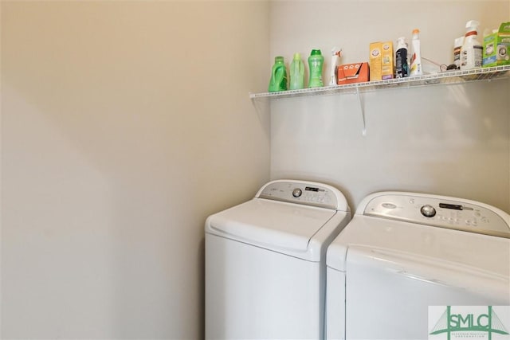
Q: What depth does the camera see the cleaning supply bottle at x=471, y=47 at (feet)?
A: 4.7
Q: Please tell me the depth of the white washer lid at x=271, y=224 as seen from the camera. (in feet)
A: 4.8
Q: For this image, determine the depth of the green detergent bottle at x=315, y=68. (in feet)
A: 6.0
Q: Tell me how far into the scene pixel x=231, y=248 sits, measured from the camera. (in feet)
A: 4.8
Q: camera to the orange cardboard box at x=352, y=73 distance pls
(in feet)
A: 5.6
